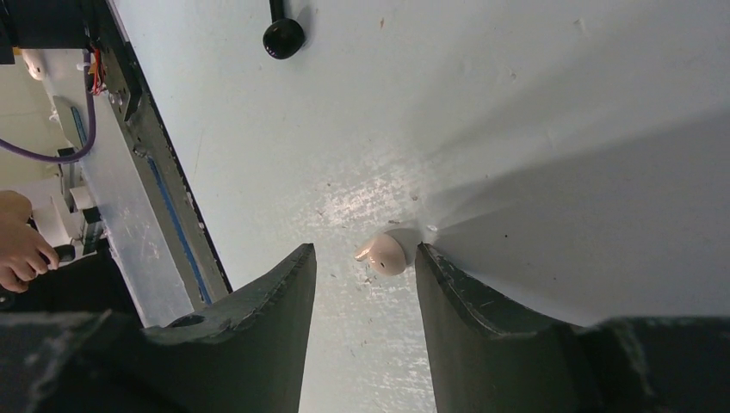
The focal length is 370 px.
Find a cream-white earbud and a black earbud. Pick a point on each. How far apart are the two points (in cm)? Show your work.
Cream-white earbud: at (381, 249), depth ≈ 16.0 cm
Black earbud: at (285, 38), depth ≈ 15.9 cm
Difference across the image ≈ 10.0 cm
Depth difference = 16.0 − 15.9 = 0.1 cm
Total distance = √(difference across the image² + depth difference²) = √(10.0² + 0.1²) = 10.0 cm
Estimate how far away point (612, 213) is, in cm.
9.8
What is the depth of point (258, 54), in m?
0.19
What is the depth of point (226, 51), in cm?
21.2
